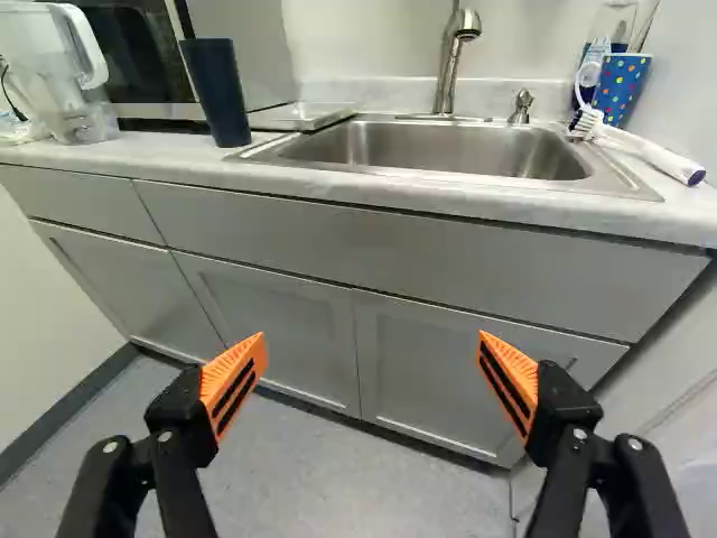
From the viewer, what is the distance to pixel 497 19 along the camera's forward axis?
0.66m

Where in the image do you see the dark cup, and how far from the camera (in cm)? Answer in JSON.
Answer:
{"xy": [216, 95], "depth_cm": 47.5}

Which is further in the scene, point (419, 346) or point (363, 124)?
point (363, 124)

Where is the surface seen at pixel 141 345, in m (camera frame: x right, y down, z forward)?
(-0.990, 0.286, 1.150)

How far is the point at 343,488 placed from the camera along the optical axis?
30.52 inches

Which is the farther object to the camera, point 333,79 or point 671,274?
point 333,79

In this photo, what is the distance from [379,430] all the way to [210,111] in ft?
3.18

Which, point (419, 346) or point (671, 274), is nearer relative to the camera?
point (671, 274)

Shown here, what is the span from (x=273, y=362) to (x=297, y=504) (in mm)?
401

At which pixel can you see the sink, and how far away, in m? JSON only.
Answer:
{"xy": [611, 179], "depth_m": 0.346}

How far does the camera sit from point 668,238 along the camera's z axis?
0.955 ft

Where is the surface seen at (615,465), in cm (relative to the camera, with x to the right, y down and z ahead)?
(9.4, 7.1, 9.8)

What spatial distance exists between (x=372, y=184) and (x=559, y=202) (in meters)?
0.23

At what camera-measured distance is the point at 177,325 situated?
0.87 m

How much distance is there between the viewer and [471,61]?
725mm

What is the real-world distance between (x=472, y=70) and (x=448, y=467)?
1.16m

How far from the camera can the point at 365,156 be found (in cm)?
80.1

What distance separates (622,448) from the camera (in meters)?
0.10

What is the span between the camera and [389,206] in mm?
377

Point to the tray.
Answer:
(300, 117)
